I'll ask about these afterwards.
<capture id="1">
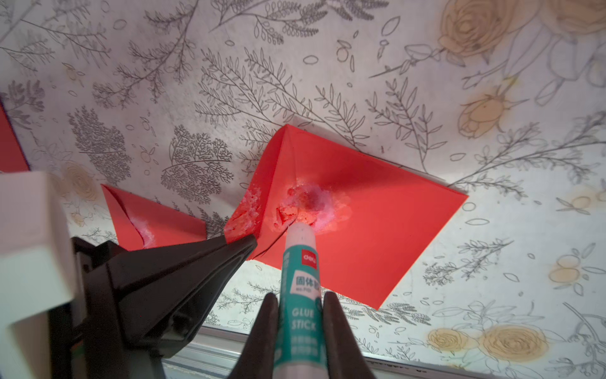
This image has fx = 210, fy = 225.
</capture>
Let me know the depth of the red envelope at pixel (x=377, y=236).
14.3 centimeters
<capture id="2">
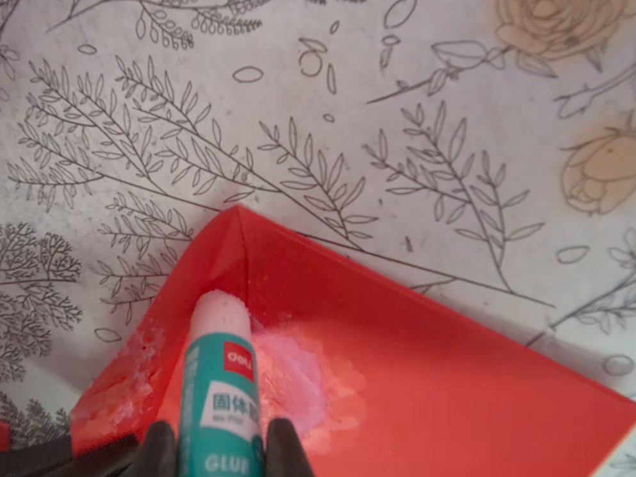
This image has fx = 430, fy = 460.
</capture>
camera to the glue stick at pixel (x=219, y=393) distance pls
8.3 centimeters
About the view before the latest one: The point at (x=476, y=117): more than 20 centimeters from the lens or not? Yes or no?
No
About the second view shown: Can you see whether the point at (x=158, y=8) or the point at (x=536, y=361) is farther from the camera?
The point at (x=536, y=361)
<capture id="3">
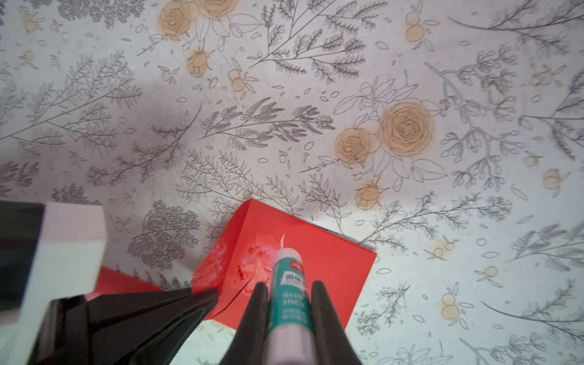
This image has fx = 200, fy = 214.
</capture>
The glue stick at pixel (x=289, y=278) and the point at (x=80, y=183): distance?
22.3 centimeters
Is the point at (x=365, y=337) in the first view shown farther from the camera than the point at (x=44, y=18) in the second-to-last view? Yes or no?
Yes
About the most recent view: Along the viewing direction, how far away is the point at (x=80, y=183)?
18.7 centimeters
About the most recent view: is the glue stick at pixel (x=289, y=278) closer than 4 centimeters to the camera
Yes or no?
No
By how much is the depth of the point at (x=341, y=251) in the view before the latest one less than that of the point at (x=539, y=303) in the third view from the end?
2.6 centimeters
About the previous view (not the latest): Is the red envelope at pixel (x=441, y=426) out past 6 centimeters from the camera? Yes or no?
Yes
